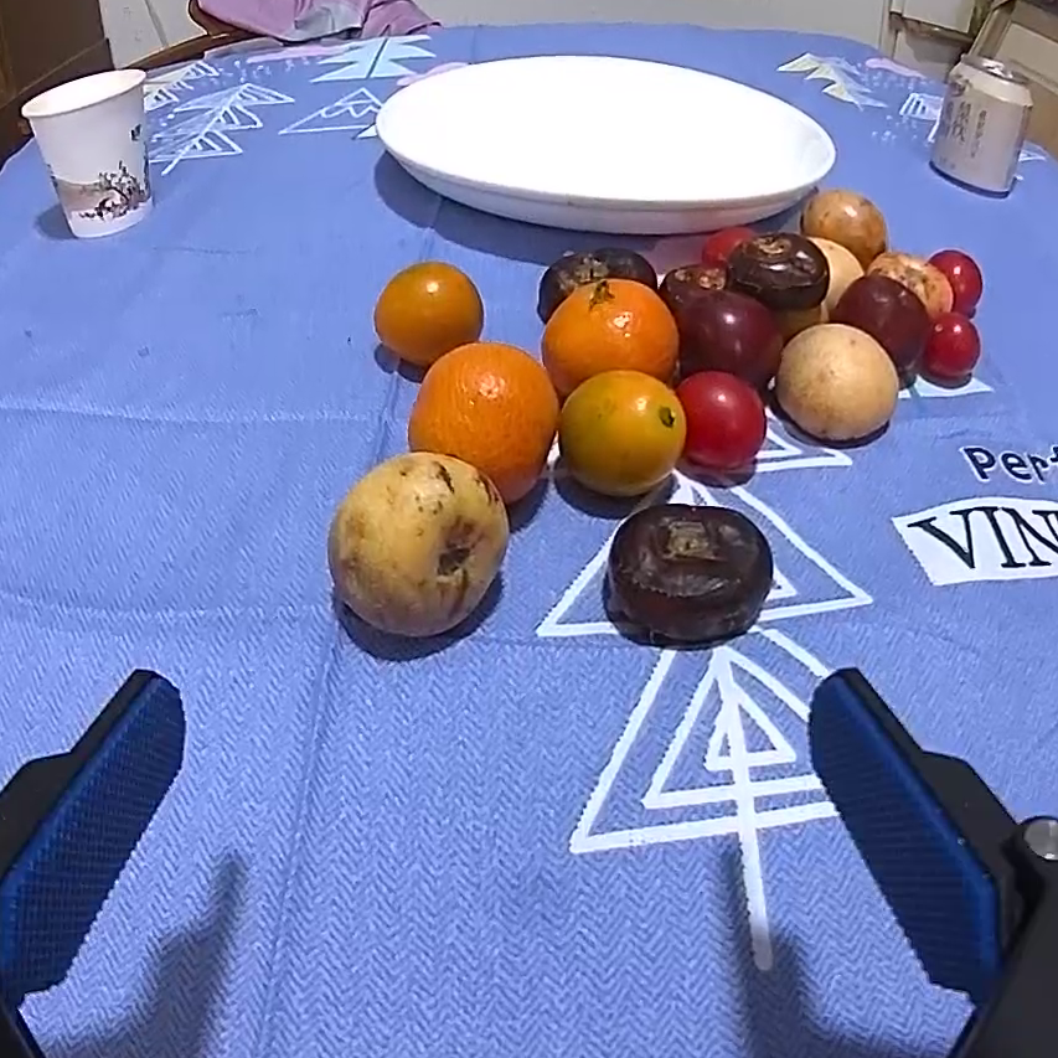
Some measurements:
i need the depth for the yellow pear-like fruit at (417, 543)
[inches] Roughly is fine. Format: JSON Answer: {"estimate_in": 7}
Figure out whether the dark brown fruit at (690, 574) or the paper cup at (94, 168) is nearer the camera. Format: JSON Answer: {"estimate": "dark brown fruit"}
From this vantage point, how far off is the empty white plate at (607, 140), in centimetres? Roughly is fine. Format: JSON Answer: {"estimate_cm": 44}
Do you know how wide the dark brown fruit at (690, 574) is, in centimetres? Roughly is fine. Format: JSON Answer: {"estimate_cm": 4}
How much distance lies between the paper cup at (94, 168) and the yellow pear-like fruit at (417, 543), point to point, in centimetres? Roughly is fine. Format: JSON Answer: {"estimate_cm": 32}
